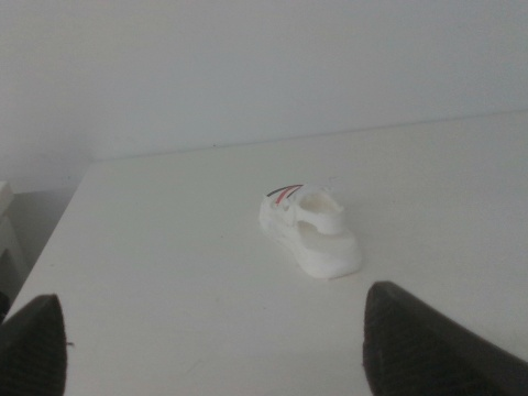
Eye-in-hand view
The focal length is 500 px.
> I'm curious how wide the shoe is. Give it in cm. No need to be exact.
5 centimeters.
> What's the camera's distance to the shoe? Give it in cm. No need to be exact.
38 centimeters.
